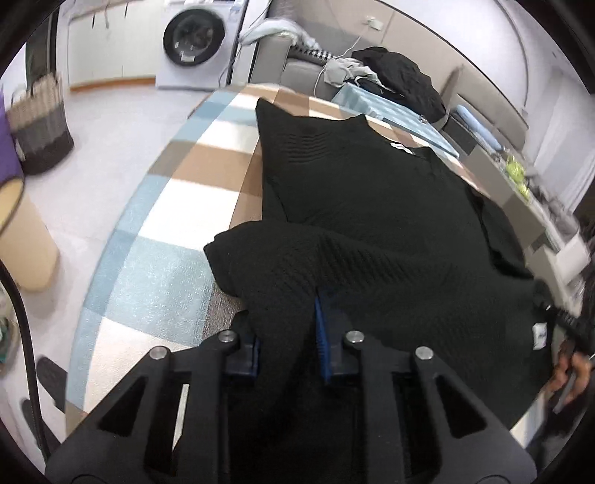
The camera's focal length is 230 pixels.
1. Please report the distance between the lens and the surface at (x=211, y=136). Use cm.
23.6 centimeters
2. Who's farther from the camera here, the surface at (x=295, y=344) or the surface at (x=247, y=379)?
the surface at (x=295, y=344)
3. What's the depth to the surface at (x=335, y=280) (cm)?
14.5 centimeters
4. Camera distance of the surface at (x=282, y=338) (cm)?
9.3 centimeters
